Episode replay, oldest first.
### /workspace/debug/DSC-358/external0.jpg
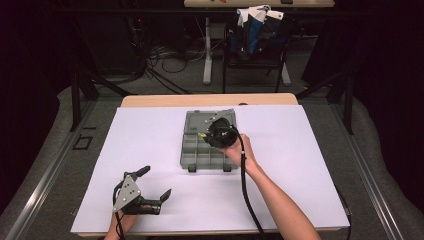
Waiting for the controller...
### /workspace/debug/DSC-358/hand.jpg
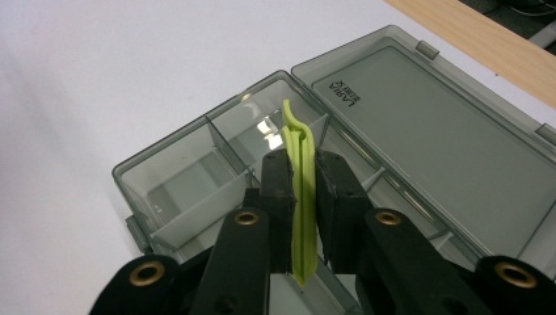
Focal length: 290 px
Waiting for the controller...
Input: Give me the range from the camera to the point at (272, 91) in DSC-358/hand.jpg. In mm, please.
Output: The distance between the lens and the point at (272, 91) in DSC-358/hand.jpg is 209 millimetres.
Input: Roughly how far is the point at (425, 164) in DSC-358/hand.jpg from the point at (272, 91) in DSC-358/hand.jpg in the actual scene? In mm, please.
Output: The point at (425, 164) in DSC-358/hand.jpg and the point at (272, 91) in DSC-358/hand.jpg are 125 millimetres apart.
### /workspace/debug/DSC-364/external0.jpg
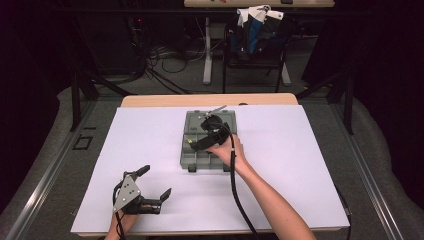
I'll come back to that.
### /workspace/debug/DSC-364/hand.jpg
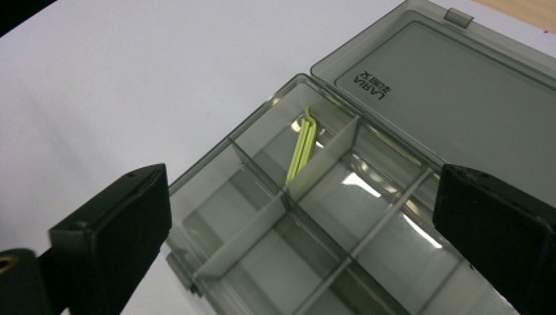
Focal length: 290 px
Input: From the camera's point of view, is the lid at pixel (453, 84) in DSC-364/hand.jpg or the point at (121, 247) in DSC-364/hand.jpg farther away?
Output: As for the point at (121, 247) in DSC-364/hand.jpg and the lid at pixel (453, 84) in DSC-364/hand.jpg, the farther away is the lid at pixel (453, 84) in DSC-364/hand.jpg.
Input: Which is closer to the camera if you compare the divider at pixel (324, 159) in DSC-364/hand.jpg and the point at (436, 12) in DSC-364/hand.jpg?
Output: Between the divider at pixel (324, 159) in DSC-364/hand.jpg and the point at (436, 12) in DSC-364/hand.jpg, the lens is nearest to the divider at pixel (324, 159) in DSC-364/hand.jpg.
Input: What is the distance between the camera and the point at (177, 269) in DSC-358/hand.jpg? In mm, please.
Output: The z-distance from the camera to the point at (177, 269) in DSC-358/hand.jpg is 61 millimetres.
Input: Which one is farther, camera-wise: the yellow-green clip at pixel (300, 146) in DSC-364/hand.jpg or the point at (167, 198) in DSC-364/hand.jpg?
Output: Of the yellow-green clip at pixel (300, 146) in DSC-364/hand.jpg and the point at (167, 198) in DSC-364/hand.jpg, the camera is farther from the yellow-green clip at pixel (300, 146) in DSC-364/hand.jpg.
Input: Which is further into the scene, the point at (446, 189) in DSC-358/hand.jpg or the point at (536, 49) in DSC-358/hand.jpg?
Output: Checking the point at (446, 189) in DSC-358/hand.jpg against the point at (536, 49) in DSC-358/hand.jpg, the farther from the camera turns out to be the point at (536, 49) in DSC-358/hand.jpg.
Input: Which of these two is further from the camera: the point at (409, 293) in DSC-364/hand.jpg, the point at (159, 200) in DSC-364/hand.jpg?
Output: When the point at (409, 293) in DSC-364/hand.jpg and the point at (159, 200) in DSC-364/hand.jpg are compared by camera distance, the farther is the point at (409, 293) in DSC-364/hand.jpg.
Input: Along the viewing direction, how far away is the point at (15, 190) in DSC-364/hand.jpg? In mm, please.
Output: The point at (15, 190) in DSC-364/hand.jpg has a depth from the camera of 227 millimetres.
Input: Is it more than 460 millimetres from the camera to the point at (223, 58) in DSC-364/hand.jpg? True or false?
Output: false
